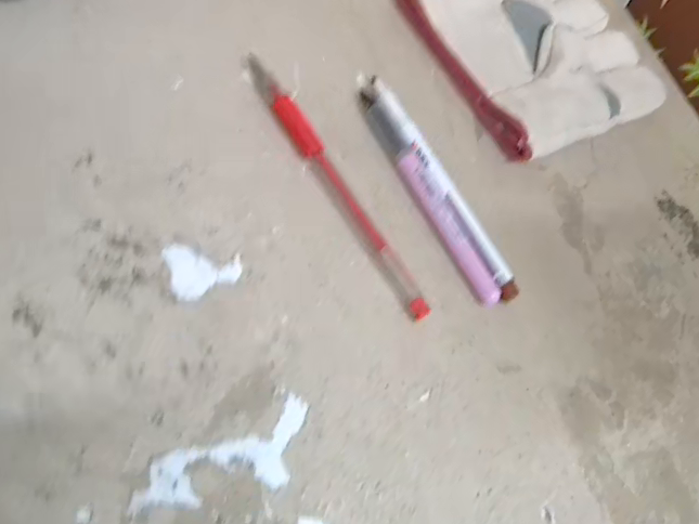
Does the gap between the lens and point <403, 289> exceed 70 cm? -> no
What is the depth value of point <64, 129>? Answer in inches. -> 10.8 in.
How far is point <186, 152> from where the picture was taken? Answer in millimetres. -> Looks like 299 mm.
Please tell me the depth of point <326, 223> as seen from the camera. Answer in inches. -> Estimated at 12.5 in.
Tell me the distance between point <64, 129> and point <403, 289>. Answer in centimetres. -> My estimate is 14.4 cm.
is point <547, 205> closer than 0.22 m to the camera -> no
